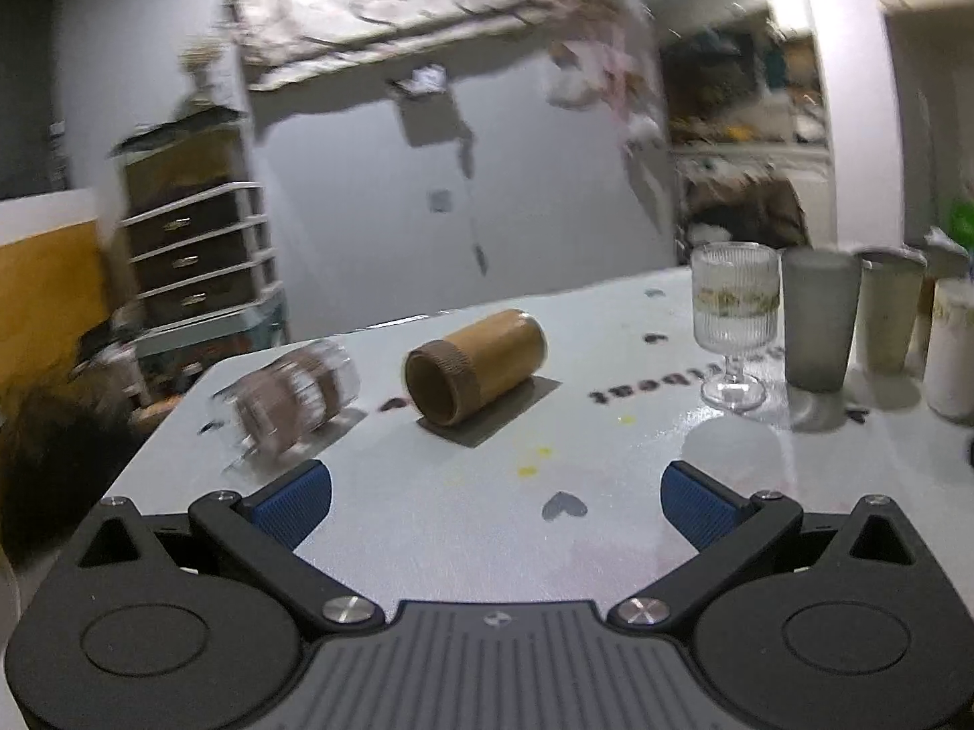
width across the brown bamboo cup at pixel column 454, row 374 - 0.067m
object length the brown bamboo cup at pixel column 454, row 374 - 0.133m
